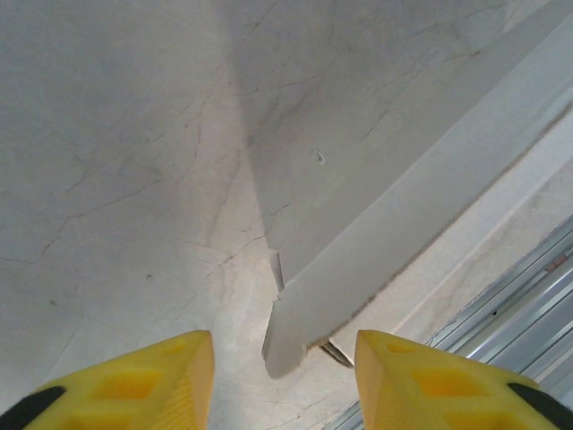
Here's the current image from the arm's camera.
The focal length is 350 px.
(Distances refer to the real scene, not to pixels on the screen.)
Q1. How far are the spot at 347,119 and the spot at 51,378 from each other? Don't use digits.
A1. Ten inches

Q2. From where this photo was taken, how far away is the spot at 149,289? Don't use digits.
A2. Nine inches

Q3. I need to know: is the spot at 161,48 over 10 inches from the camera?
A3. No

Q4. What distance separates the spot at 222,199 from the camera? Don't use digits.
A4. Nine inches

